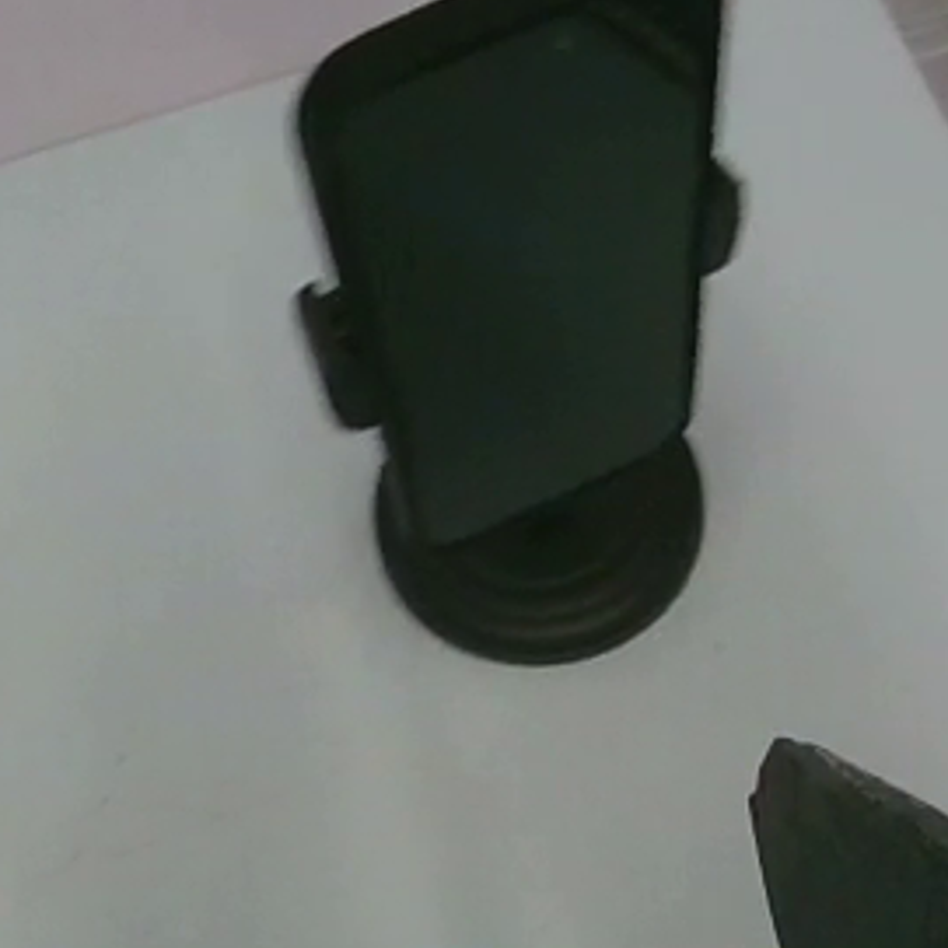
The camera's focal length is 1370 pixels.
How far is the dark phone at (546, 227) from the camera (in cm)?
26.4
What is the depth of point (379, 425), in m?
0.283
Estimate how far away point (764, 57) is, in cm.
52.8
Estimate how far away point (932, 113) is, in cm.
50.3
